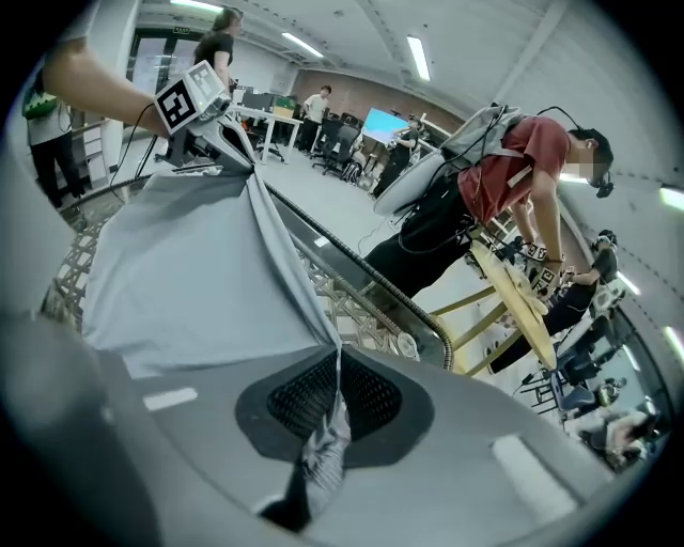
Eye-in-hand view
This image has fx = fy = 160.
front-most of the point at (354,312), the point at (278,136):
The point at (354,312)
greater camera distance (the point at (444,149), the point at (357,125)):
The point at (357,125)
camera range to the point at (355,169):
2.99m
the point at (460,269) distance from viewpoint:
2.51m
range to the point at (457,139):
0.45m
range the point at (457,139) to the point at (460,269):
2.69m
